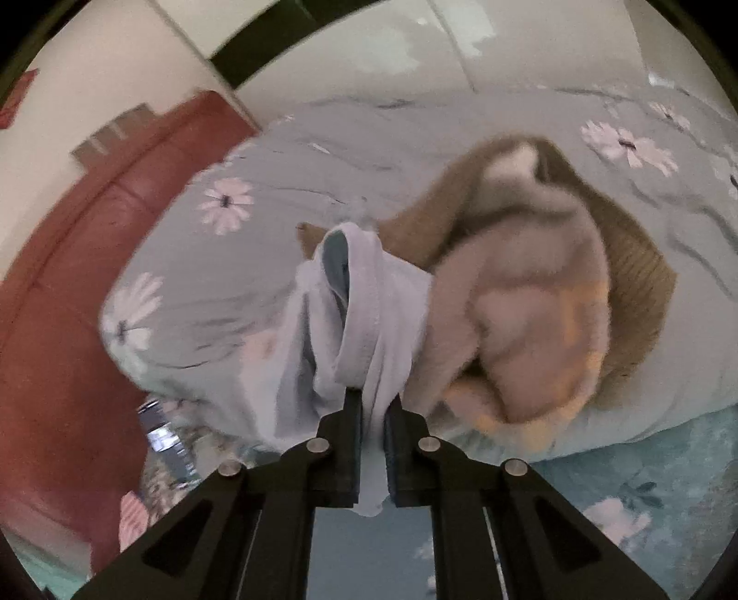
So how far away from us is pixel (502, 261) in this picture?
A) 197mm B) 291mm
A

Pixel (574, 375) — depth?
A) 275mm B) 143mm
B

How far away from the viewer does pixel (270, 241) sit?
A) 216mm B) 516mm C) 334mm D) 140mm
B

